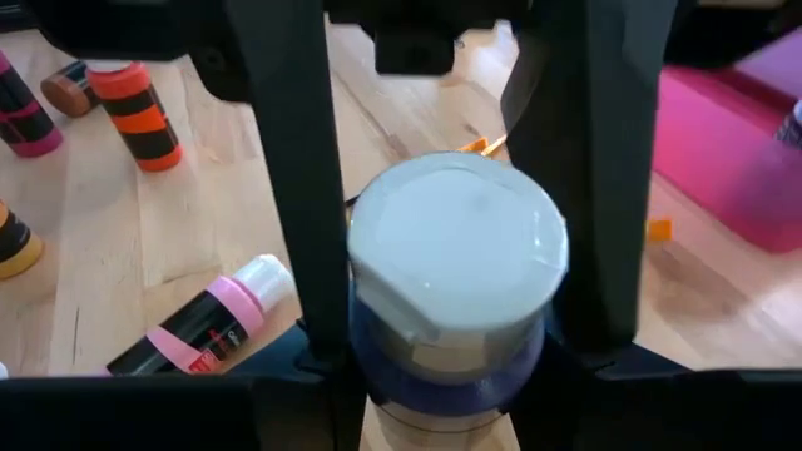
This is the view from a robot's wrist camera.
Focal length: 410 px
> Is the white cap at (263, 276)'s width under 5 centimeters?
Yes
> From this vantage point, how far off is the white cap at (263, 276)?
About 21.3 centimeters
